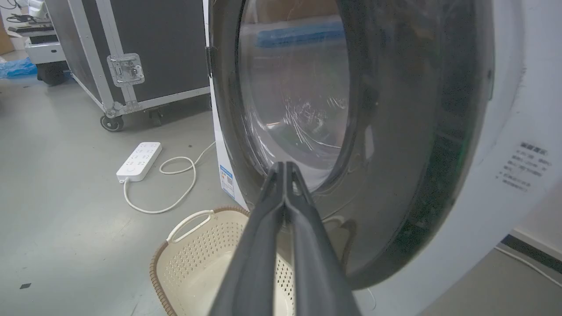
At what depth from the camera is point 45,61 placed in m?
1.514

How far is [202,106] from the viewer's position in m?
1.434

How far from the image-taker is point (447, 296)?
53.8 centimetres

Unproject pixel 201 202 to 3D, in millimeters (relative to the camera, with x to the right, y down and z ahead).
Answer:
(-274, 160, 749)

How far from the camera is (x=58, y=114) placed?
1228 millimetres

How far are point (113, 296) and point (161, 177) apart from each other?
1.449 ft

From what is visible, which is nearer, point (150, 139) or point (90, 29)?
point (90, 29)

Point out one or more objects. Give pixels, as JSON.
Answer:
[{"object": "washing machine door", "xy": [394, 175]}]

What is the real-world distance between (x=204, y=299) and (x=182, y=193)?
38.9cm

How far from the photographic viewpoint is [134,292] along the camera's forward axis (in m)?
0.504

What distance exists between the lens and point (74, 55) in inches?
39.60

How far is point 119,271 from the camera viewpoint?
54.0 centimetres

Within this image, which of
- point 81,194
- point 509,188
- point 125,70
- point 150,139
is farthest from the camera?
point 150,139

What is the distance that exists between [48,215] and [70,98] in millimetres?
1203

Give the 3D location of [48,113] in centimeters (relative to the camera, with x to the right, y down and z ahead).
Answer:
(-139.7, -26.0, 122.7)

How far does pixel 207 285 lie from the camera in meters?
0.525

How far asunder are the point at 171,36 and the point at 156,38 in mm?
70

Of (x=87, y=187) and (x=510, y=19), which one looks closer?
(x=510, y=19)
